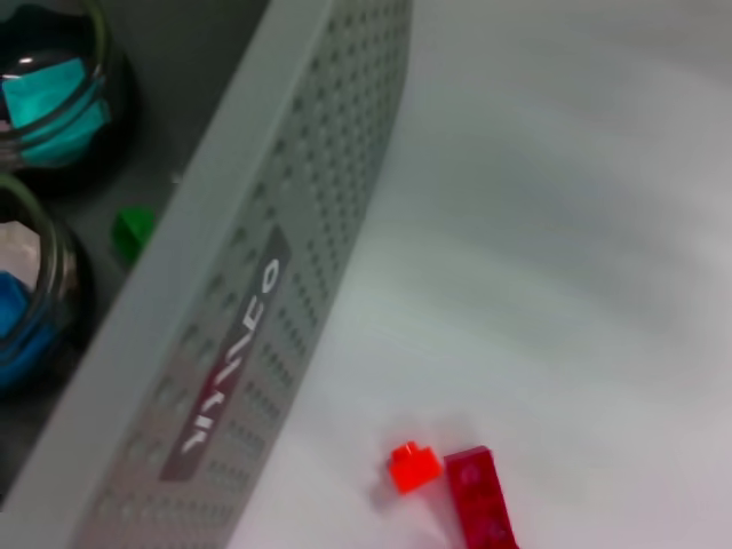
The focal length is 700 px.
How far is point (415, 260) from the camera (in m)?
0.26
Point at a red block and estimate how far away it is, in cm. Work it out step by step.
Pixel: (482, 509)
Opposite edges: (457, 509), (502, 496)
Span in pixels = sqrt((502 - 457)**2 + (509 - 496)**2) = 47 px
Actual span ~ 1.5 cm
Depth = focal length * actual span / span in pixels = 700 * 1.5 / 47 = 22.3 cm
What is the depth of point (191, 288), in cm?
10.1
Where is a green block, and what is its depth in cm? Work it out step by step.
Pixel: (133, 229)
Opposite edges: (120, 253), (142, 208)
Span in pixels = sqrt((142 - 120)**2 + (253 - 208)**2) = 50 px
Actual span ~ 1.9 cm
Depth = focal length * actual span / span in pixels = 700 * 1.9 / 50 = 26.6 cm
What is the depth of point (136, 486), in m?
0.12
